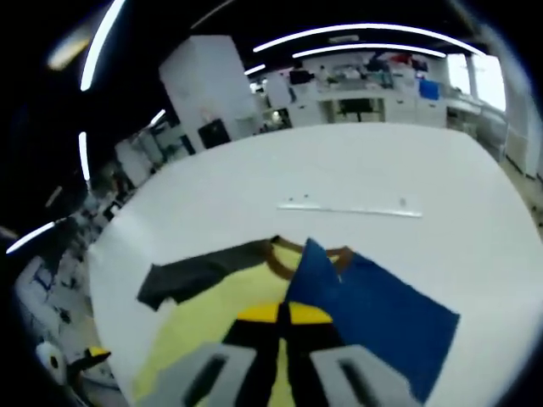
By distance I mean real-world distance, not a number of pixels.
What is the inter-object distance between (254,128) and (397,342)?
2.906 m

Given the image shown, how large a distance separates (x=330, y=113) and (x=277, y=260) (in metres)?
2.560

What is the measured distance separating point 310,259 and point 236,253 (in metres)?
0.203

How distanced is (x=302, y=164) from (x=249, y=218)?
23.7 cm

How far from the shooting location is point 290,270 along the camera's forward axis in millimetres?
255

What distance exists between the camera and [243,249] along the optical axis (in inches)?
12.49

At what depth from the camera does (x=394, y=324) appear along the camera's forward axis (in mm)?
148

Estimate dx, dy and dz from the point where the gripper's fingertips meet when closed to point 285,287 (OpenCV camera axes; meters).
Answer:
(-0.003, 0.041, 0.109)

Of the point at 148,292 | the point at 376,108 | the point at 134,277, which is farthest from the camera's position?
the point at 376,108

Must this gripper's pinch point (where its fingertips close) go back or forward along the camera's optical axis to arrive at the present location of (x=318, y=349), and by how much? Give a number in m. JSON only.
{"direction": "back", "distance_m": 0.069}

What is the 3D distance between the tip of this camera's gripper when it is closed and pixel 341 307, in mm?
100

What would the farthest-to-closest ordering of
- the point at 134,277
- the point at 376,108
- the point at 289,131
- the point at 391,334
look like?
1. the point at 376,108
2. the point at 289,131
3. the point at 134,277
4. the point at 391,334

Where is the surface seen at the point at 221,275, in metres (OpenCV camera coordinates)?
(-0.100, 0.098, 0.287)

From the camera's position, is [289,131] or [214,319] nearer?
[214,319]

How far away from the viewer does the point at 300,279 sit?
0.431ft

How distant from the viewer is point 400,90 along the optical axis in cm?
128.6

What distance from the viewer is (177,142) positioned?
4.362 metres

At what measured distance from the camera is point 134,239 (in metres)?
0.531

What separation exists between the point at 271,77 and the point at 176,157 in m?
4.284

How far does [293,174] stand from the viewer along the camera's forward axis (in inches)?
18.69

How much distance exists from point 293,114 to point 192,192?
1.864 meters

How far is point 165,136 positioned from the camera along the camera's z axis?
424.7 centimetres

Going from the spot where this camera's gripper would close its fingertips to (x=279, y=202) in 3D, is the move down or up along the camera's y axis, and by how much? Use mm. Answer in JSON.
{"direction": "up", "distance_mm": 94}

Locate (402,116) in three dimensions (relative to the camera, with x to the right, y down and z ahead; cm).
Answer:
(137.7, -115.3, 139.2)

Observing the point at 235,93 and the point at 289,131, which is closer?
the point at 289,131

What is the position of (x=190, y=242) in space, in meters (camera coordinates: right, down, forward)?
(-0.216, 0.057, 0.391)

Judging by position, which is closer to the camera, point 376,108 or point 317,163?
point 317,163
